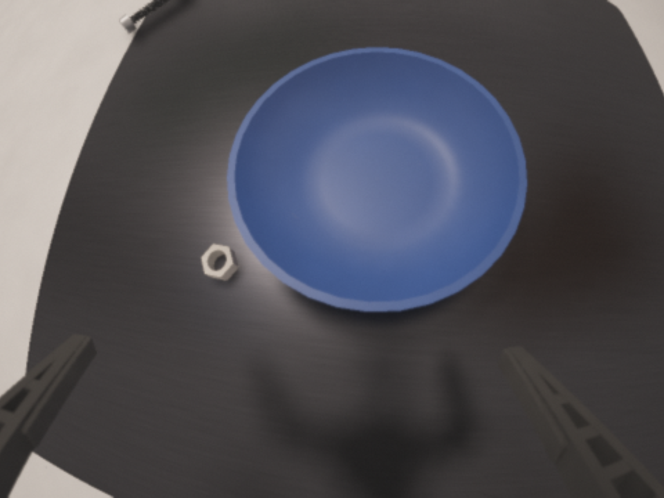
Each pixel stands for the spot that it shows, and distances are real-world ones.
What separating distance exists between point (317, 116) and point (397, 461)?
5.69 inches

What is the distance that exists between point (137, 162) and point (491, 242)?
174mm

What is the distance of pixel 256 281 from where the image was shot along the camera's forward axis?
147mm

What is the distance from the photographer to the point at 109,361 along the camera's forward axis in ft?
0.474

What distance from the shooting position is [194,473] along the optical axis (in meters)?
0.126

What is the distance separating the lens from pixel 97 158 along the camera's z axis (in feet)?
0.599

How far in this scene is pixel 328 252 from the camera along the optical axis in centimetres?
14.0

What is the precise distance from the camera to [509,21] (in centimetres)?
17.4

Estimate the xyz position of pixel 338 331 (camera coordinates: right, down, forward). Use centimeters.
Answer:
(0.3, 3.1, 13.7)

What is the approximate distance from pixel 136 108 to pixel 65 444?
0.194 m

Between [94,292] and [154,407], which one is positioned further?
[94,292]

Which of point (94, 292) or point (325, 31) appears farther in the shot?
point (325, 31)

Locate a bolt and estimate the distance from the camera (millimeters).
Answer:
(140, 15), 212 millimeters

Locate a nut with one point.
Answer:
(212, 259)

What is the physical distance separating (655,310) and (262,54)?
0.778ft

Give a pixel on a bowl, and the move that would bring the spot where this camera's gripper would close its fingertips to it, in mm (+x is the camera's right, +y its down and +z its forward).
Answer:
(376, 179), offset (26, -54, 69)

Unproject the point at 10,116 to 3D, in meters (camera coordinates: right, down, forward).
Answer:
(-0.280, -0.119, 0.223)

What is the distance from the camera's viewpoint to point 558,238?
136 mm

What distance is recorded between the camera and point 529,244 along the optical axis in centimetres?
13.7
